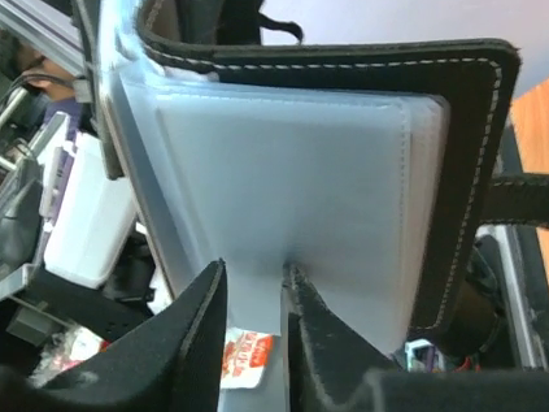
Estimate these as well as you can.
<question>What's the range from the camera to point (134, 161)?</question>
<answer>roughly 128 millimeters</answer>
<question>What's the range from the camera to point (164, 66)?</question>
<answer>roughly 115 millimeters</answer>
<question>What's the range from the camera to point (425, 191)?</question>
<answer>roughly 118 millimeters</answer>
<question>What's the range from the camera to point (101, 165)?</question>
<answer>roughly 392 millimeters</answer>
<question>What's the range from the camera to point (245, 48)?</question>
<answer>roughly 110 millimeters</answer>
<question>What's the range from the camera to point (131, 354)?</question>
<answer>roughly 85 millimeters</answer>
